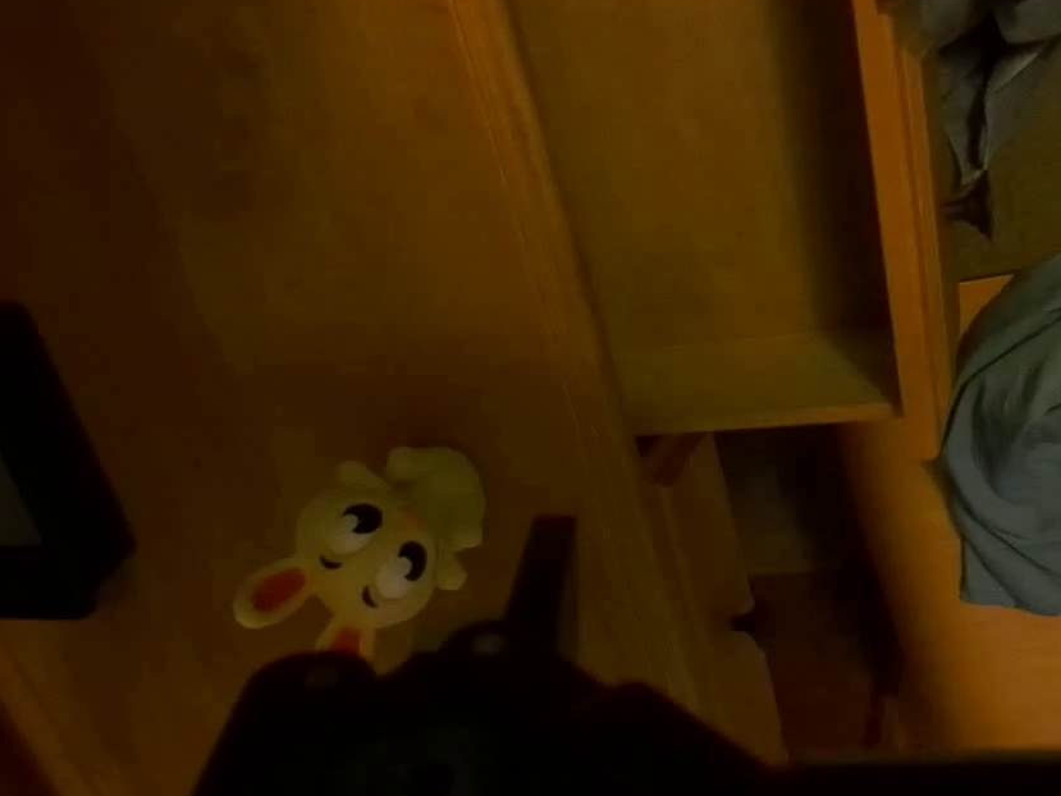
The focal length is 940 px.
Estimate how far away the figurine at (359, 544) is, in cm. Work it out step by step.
Physical span ≈ 6.0 cm
Edge pixels: (308, 503), (429, 602)
Span in pixels = sqrt((429 - 308)^2 + (602 - 503)^2) = 156 px
Depth = focal length * physical span / span in pixels = 940 * 6.0 / 156 = 36.2 cm
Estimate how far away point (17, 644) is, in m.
0.608
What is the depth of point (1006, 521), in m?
0.702
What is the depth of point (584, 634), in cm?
45.9
